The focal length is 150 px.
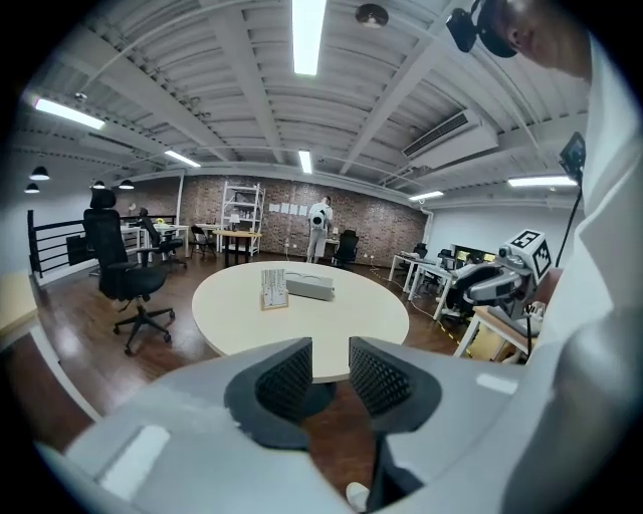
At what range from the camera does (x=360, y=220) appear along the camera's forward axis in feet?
14.933

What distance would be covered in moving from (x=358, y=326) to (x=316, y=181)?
4.407 meters

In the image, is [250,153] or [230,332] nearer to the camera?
[230,332]

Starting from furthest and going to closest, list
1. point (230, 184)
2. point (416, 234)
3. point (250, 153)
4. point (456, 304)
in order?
1. point (416, 234)
2. point (230, 184)
3. point (250, 153)
4. point (456, 304)

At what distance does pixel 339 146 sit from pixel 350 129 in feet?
2.223

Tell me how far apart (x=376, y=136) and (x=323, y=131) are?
0.989 metres

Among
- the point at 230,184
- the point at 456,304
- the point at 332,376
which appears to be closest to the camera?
the point at 332,376

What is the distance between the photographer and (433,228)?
4.254m

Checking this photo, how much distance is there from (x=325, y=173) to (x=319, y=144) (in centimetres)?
95.5

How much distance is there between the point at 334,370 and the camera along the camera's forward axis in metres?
0.291

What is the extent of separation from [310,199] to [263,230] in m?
1.683

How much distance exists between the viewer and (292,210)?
14.042 feet

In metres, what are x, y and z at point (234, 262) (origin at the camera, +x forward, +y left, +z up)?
(3.026, 1.975, -0.049)

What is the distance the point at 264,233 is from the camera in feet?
14.183

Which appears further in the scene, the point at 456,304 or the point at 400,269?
the point at 400,269

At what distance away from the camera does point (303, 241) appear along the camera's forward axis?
14.704 ft

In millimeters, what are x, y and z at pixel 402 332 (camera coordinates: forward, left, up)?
(467, -269, -254)

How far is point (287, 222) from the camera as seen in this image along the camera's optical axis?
14.210ft

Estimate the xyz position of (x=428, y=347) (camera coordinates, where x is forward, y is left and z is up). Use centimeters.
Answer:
(135.8, -115.1, -97.8)

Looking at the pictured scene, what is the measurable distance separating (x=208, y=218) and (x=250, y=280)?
4919 mm

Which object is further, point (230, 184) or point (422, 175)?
point (230, 184)

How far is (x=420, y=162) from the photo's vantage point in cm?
214.8

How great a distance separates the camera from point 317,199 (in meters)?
4.293
